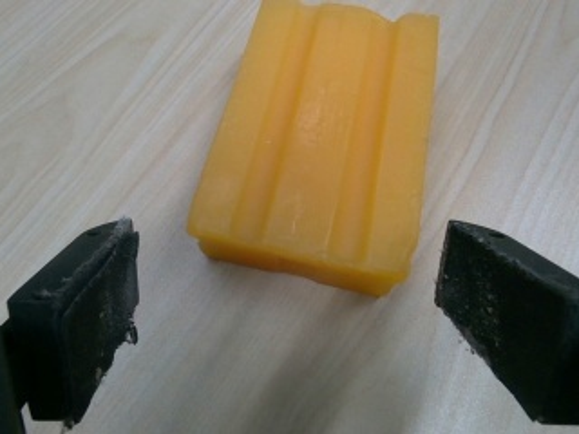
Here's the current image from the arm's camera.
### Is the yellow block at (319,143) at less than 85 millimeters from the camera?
No

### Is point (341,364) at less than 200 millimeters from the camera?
Yes

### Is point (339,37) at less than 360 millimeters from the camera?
Yes

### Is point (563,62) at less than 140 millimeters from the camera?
No

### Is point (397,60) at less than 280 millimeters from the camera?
Yes

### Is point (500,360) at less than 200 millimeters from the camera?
Yes

